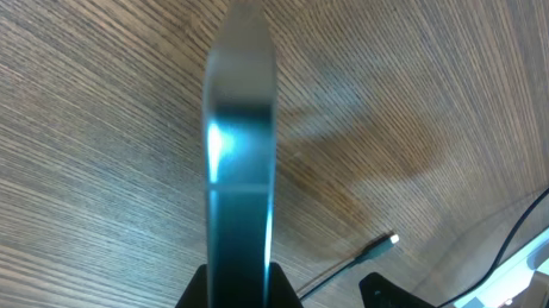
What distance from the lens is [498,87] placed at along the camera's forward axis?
0.275 meters

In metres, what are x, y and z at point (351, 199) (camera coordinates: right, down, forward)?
(0.055, 0.032, 0.284)

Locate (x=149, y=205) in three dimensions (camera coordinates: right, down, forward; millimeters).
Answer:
(-69, 28, 208)

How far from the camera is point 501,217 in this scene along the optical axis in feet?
1.347

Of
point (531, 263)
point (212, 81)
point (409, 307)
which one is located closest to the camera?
point (212, 81)

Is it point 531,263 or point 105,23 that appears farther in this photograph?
point 531,263

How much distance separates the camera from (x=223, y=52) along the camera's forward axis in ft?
0.190

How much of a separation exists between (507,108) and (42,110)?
30.2cm

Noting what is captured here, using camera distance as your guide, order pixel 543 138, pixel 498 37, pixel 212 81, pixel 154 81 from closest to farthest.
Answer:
1. pixel 212 81
2. pixel 154 81
3. pixel 498 37
4. pixel 543 138

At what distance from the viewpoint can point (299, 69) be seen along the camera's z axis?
0.196m

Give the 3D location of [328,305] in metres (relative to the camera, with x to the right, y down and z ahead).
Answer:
(0.050, 0.144, 0.374)

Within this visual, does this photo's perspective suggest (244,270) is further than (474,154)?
No

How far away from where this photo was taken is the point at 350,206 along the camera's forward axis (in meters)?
0.288

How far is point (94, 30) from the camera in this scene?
5.67 inches

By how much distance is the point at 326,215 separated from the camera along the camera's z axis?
0.283 m

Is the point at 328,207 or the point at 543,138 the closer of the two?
the point at 328,207

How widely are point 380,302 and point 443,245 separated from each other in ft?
0.450

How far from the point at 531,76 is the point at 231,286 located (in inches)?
11.74

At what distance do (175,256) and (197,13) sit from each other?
0.153 m

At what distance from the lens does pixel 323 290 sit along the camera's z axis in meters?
0.351

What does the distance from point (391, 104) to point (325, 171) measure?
58 millimetres

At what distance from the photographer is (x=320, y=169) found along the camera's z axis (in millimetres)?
249

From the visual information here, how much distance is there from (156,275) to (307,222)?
10.9cm
